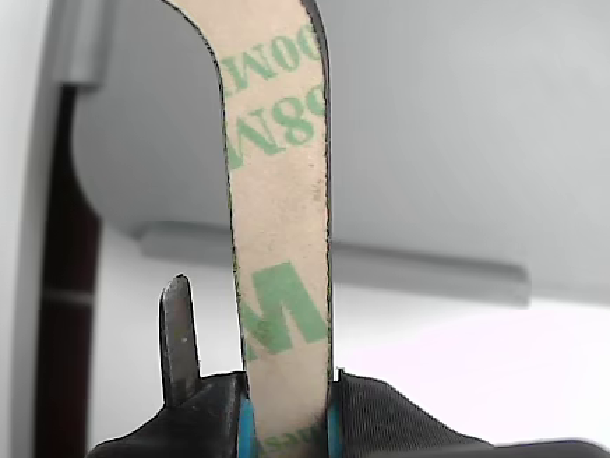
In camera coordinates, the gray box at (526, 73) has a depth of 27.1 cm.
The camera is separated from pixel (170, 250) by 26.1 cm.
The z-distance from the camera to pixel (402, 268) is 27.1 cm.
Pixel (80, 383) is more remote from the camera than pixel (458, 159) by 7.4 cm.
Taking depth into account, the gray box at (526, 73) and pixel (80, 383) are 19.6 cm apart.
